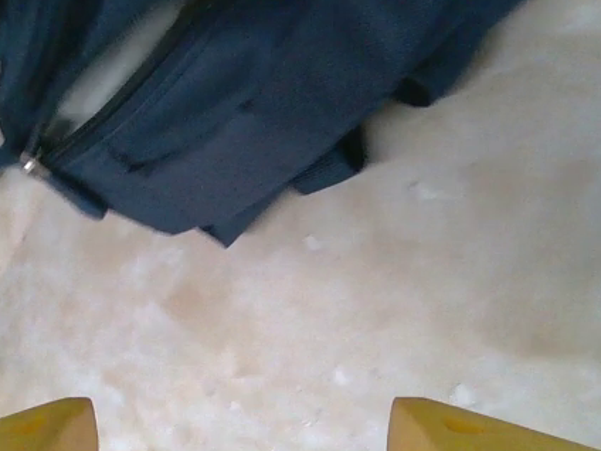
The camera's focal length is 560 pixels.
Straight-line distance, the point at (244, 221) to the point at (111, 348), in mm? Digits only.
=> 120
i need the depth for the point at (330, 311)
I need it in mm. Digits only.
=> 228
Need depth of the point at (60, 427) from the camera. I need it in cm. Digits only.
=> 7.5
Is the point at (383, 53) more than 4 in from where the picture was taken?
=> Yes
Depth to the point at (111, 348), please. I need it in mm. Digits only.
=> 298
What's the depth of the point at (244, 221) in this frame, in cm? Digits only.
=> 24.0
